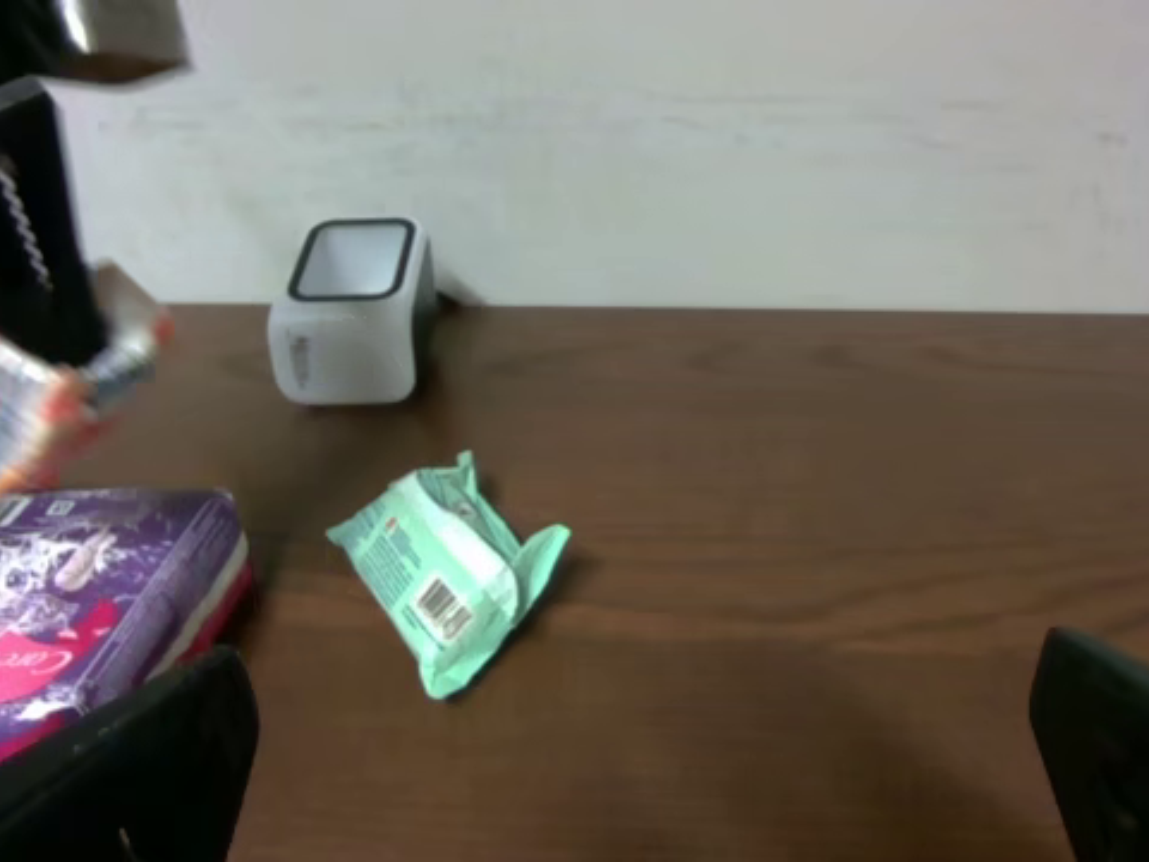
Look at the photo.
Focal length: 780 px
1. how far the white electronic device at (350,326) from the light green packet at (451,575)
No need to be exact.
22 centimeters
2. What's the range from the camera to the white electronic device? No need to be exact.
46 centimeters
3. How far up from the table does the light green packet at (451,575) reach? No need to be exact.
4 centimeters
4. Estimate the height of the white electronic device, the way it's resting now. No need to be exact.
8 centimeters
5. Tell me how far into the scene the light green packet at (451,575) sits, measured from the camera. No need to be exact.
31 centimeters
